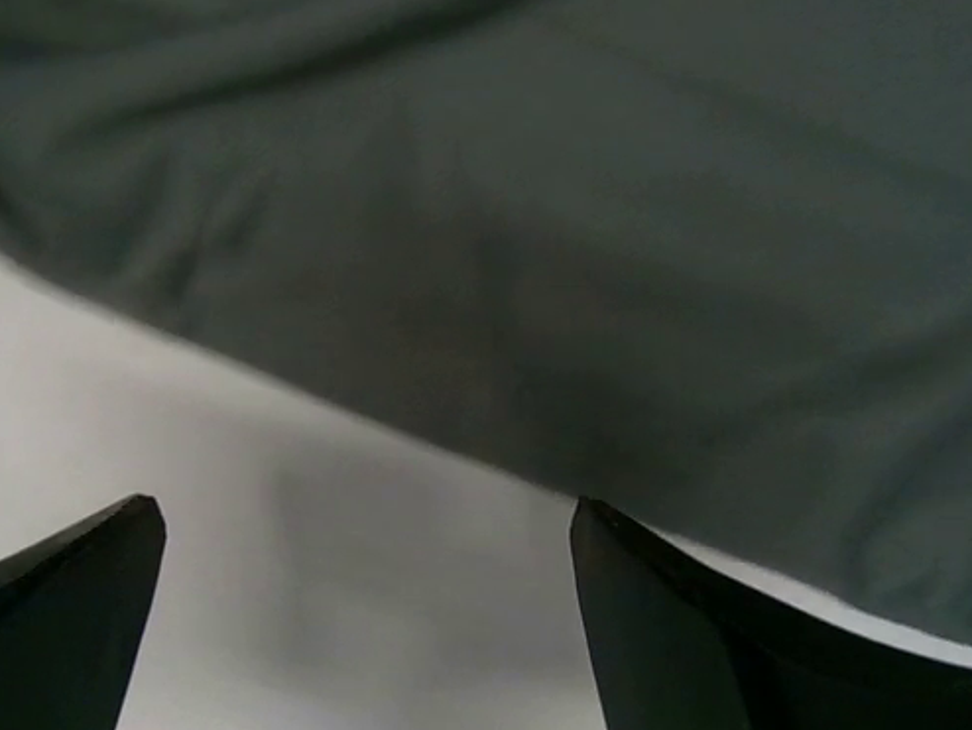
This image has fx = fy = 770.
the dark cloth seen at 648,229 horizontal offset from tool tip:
0.06 metres to the right
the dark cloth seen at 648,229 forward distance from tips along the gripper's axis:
0.06 metres
